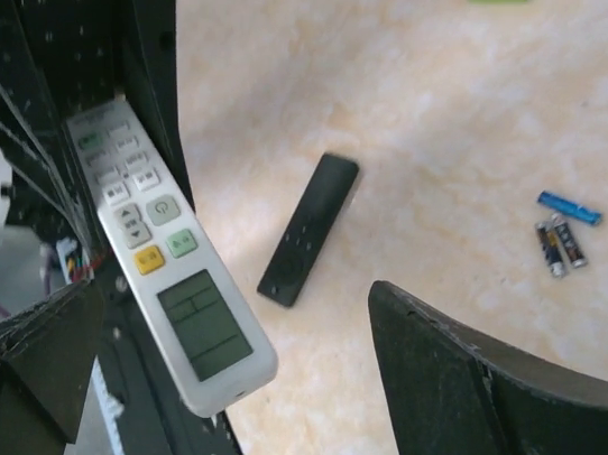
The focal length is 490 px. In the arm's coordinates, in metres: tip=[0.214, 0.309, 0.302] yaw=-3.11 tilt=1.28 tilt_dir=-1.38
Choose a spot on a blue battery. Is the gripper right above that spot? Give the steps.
Blue battery: at (550, 200)
Spot straight below the gripper: (401, 366)
Gap right in the image ≈ 0.127 m
Gap up in the image ≈ 0.116 m
Image right, in the arm's axes = (cos(yaw), sin(yaw)) = (cos(-3.11), sin(-3.11)) = (-1.000, -0.032)
Image up, in the arm's axes = (-sin(yaw), cos(yaw)) = (0.032, -1.000)
Move = gap right × image right + gap up × image up = 0.127 × (-1.000, -0.032) + 0.116 × (0.032, -1.000) = (-0.123, -0.120) m
Target = tip + move = (0.214, 0.309) + (-0.123, -0.120) = (0.091, 0.189) m
Distance to move = √((-0.123)² + (-0.120)²) = 0.172 m
Lined up (within 0.02 m)? 0.172 ≥ 0.02, so no
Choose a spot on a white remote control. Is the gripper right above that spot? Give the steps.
White remote control: at (219, 354)
Spot straight below the gripper: (401, 366)
Gap right in the image ≈ -0.017 m
Gap up in the image ≈ -0.016 m, ignoring height (the point only appears above the landing spot because of the viewpoint)
Image right, in the arm's axes = (cos(yaw), sin(yaw)) = (cos(-3.11), sin(-3.11)) = (-1.000, -0.032)
Image up, in the arm's axes = (-sin(yaw), cos(yaw)) = (0.032, -1.000)
Move = gap right × image right + gap up × image up = -0.017 × (-1.000, -0.032) + (-0.016) × (0.032, -1.000) = (0.016, 0.017) m
Target = tip + move = (0.214, 0.309) + (0.016, 0.017) = (0.230, 0.326) m
Distance to move = √(0.016² + 0.017²) = 0.023 m
Lined up (within 0.02 m)? 0.023 ≥ 0.02, so no
